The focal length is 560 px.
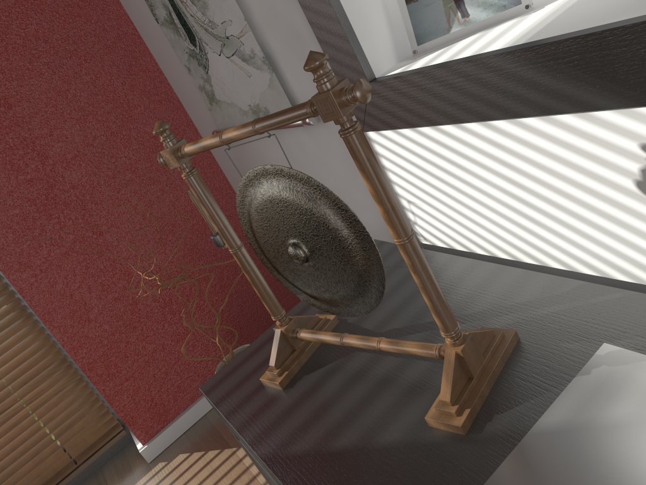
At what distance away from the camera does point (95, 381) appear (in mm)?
2029

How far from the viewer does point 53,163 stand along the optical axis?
6.17ft

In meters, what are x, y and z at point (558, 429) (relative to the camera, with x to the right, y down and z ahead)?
(0.28, 0.22, 0.66)

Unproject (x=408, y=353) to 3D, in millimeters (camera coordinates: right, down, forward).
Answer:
(129, 167, 843)

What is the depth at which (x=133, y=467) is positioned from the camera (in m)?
2.17

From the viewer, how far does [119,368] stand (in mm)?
2067

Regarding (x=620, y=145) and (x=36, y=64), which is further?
(x=36, y=64)

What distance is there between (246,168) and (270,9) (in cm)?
80

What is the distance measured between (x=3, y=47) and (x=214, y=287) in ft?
3.55

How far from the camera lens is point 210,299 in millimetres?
2213

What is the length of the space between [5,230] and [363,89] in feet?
5.43

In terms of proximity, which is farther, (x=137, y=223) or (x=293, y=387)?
(x=137, y=223)

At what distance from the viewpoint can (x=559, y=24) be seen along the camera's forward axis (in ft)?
2.42

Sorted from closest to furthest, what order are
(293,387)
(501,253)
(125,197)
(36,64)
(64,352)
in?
(293,387) < (501,253) < (36,64) < (125,197) < (64,352)

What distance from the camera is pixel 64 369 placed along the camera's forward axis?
2.15 meters

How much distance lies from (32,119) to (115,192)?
35 cm

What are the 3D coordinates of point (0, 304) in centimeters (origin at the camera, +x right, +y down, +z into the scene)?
(-116, 22, 201)

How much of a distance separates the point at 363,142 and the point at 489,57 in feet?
0.89

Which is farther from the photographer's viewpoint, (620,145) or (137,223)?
(137,223)

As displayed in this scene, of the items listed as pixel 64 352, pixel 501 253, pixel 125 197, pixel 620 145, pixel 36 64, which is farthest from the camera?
pixel 64 352

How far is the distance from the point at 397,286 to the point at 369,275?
0.33 meters

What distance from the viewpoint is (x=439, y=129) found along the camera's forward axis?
1.00m

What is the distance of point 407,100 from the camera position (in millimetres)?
986
